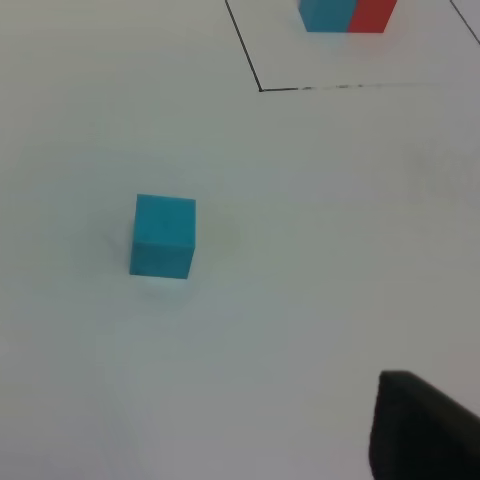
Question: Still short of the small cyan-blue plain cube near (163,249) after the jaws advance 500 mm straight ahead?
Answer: No

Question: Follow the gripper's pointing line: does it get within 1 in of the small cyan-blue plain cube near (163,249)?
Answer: No

